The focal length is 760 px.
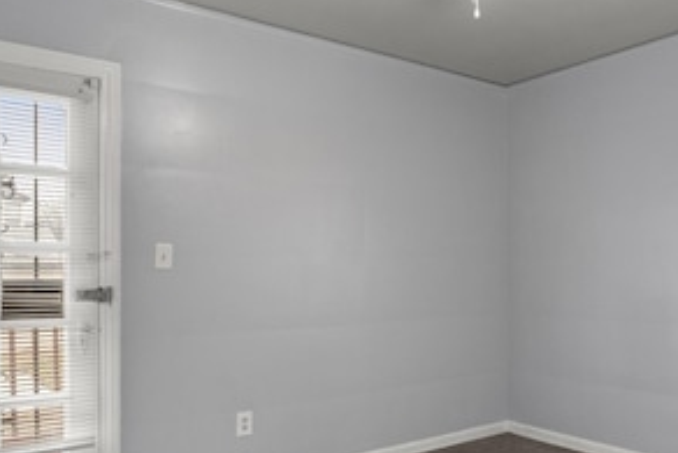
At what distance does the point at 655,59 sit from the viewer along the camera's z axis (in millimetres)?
4042

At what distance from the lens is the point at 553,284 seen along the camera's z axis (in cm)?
466

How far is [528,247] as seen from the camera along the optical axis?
4870 millimetres

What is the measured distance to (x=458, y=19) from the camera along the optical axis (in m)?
3.83

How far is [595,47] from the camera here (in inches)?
165

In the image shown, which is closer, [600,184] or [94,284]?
[94,284]

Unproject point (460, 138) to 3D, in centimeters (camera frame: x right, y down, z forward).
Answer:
(79, -56, 485)

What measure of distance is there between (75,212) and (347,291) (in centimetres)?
145

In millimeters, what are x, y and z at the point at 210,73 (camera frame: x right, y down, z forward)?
(-596, -735, 3940)

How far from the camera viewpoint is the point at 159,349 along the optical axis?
147 inches

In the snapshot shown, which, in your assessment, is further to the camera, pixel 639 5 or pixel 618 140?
pixel 618 140

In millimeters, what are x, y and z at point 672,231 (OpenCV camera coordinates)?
(1807, 18, 3918)

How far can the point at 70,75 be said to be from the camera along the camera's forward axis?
11.8ft

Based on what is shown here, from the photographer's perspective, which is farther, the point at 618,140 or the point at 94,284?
the point at 618,140

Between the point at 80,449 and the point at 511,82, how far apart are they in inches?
131

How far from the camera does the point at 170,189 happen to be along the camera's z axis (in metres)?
3.80

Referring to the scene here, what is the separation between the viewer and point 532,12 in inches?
145

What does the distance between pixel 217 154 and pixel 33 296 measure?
1.05 meters

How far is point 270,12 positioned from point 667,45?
6.86 feet

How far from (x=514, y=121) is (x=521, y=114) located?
8 cm

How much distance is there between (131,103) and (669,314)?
2895 millimetres
